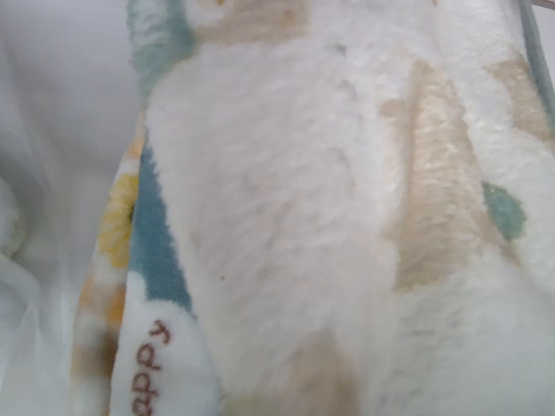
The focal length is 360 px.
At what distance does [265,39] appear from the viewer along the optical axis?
107 mm

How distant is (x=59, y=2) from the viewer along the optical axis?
299mm

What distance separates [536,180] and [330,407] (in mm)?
122

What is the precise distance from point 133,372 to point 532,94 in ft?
0.680

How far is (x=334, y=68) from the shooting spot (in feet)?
0.338

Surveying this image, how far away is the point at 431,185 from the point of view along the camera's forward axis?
0.106 metres

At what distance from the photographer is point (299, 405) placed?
0.087 meters

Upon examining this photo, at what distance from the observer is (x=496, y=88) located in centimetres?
15.7

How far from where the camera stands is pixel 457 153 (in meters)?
0.113

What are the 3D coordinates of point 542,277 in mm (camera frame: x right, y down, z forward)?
(101, 24, 127)

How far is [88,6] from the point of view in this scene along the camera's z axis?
303 mm

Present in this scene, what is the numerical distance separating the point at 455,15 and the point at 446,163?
0.323 feet

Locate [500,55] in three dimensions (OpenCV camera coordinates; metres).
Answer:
(0.110, -0.070, 0.167)

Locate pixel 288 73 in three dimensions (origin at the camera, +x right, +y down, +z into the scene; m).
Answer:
(0.004, -0.035, 0.101)

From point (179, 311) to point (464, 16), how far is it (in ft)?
0.592

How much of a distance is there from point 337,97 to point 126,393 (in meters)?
0.124

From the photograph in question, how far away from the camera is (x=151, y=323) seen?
0.138 meters
